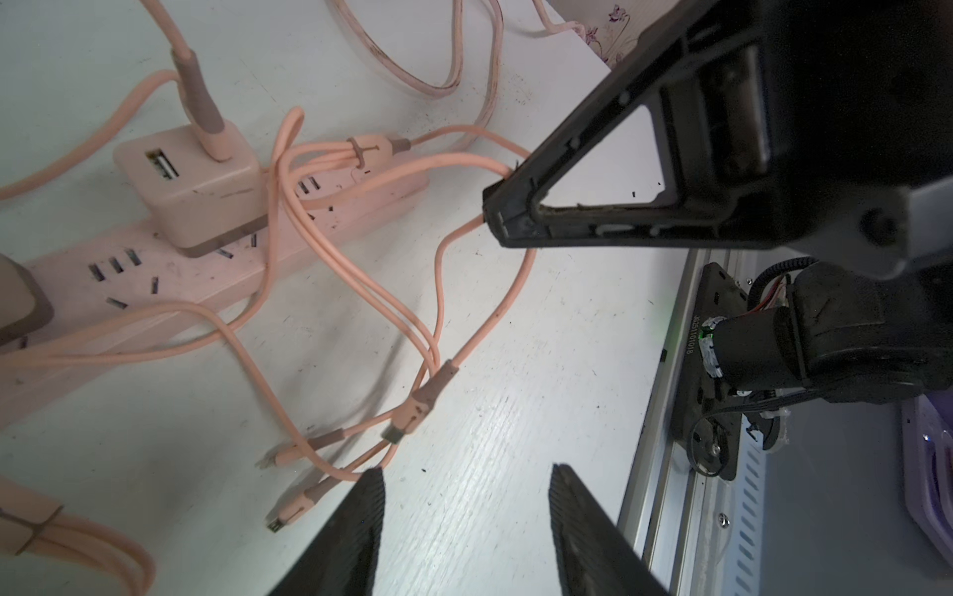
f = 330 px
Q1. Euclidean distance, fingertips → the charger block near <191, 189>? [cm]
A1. 13.6 cm

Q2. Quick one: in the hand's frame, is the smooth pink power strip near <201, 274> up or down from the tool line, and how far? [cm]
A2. 2.6 cm up

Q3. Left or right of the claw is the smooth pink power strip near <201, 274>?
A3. Left

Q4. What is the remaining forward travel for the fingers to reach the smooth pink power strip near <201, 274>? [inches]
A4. 3.1 in

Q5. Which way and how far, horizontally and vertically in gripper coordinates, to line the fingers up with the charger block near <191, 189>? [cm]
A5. 10.2 cm left / 6.5 cm up

